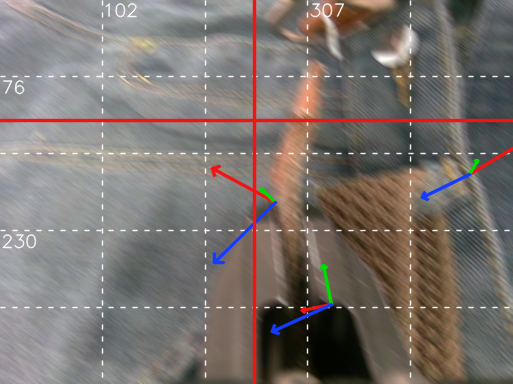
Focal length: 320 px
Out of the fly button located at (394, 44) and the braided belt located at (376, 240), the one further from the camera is the fly button.
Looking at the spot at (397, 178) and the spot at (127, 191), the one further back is the spot at (127, 191).
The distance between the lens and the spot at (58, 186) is 15.2 centimeters.
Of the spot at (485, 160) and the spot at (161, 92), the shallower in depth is the spot at (485, 160).
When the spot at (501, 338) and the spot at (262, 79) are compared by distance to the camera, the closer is the spot at (501, 338).
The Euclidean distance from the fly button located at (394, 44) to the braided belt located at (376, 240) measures 7.6 centimeters.
